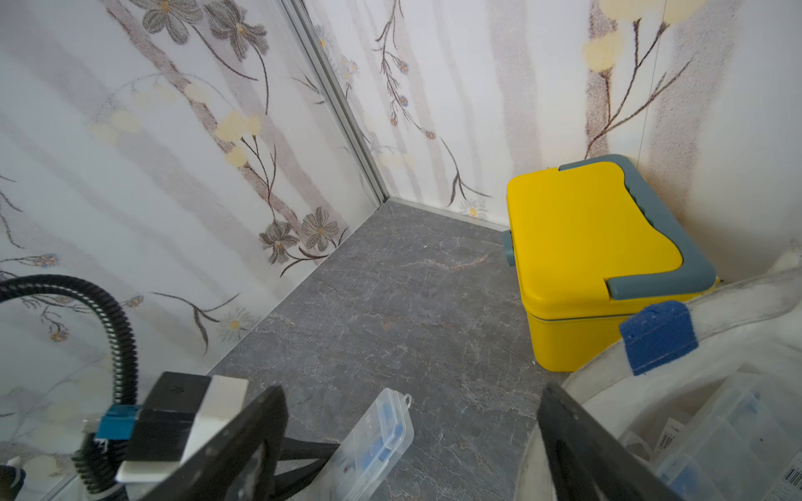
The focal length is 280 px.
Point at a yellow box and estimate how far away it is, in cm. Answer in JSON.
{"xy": [608, 256], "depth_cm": 28.5}
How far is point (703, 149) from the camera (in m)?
0.328
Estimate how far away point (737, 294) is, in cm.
15.2
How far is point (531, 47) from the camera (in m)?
0.376
